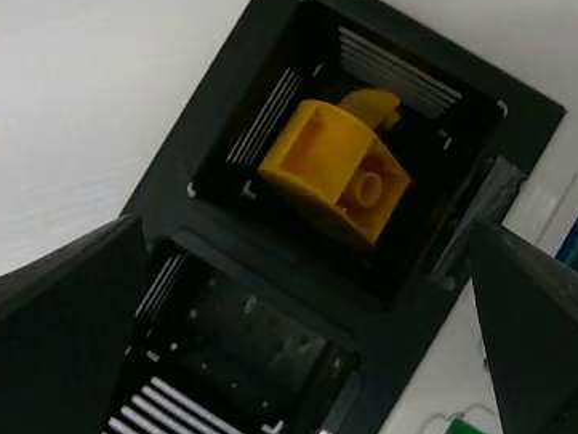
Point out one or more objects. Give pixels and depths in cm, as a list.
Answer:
- yellow brick (337, 167): 21.3 cm
- black bin (428, 53): 19.7 cm

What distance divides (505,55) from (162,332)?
0.734ft

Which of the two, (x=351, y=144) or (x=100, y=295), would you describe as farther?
(x=351, y=144)

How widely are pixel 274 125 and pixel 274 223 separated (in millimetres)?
45

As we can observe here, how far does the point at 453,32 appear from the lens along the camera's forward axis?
32.0 cm

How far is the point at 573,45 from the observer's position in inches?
12.40

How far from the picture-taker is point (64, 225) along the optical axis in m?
0.342

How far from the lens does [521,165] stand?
7.71 inches

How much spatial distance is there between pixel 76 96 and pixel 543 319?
29.8 cm

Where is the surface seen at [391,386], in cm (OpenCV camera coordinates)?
(3.2, 5.3, 20.2)

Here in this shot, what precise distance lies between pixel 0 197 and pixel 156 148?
0.088 meters

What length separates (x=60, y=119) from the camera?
0.341 m

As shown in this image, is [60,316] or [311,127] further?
[311,127]

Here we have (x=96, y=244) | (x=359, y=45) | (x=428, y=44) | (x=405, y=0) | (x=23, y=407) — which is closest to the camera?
(x=23, y=407)

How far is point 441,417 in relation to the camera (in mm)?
200

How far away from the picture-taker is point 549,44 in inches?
12.44

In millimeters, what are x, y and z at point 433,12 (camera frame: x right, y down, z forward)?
(77, -109, 321)

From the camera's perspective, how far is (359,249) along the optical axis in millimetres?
239
